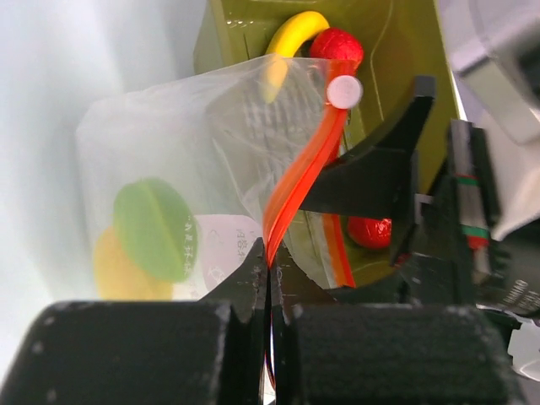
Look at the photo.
How much depth separates the surface at [279, 309] from the yellow banana at pixel [292, 35]? Roughly is fine.
Depth-wise, the yellow banana at pixel [292, 35] exceeds the surface at [279, 309] by 33 cm.
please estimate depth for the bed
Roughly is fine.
This image doesn't seem to have a bed in it.
What distance separates the surface at [438, 358] from the camera? Roughly is fine.
Relative to the camera, the surface at [438, 358] sits at a depth of 3 cm.
